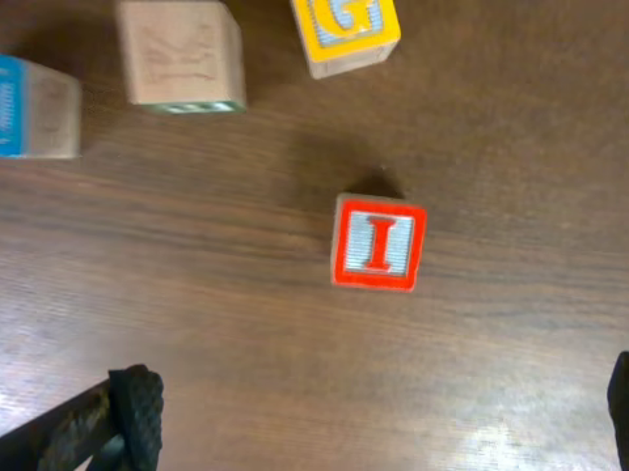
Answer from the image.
Is the gripper's right side, from the camera's view, the side facing the plain wood-coloured block located at (x=178, y=51)? no
If you rotated the image a half turn, which side of the blue block located at (x=5, y=102) would the plain wood-coloured block located at (x=178, y=51) be on, left or right? left
Should the camera swing right or left to carry the blue block located at (x=5, y=102) away from the centre of the view? right
